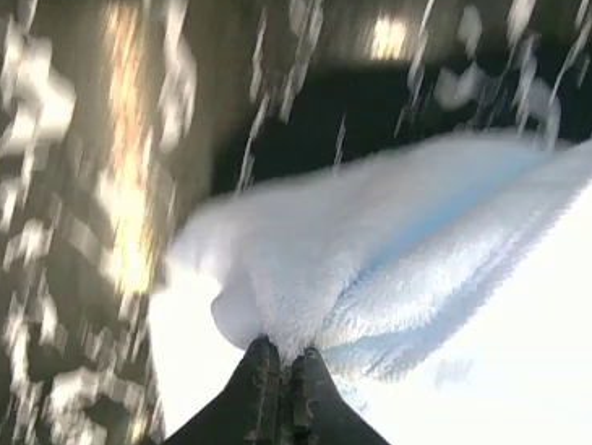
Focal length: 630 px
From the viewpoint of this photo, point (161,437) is 83 millimetres away.
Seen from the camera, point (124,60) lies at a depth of 239 millimetres.
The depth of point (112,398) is 300 millimetres.
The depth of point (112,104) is 245 millimetres.
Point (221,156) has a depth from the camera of 255 millimetres.
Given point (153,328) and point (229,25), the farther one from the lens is point (153,328).
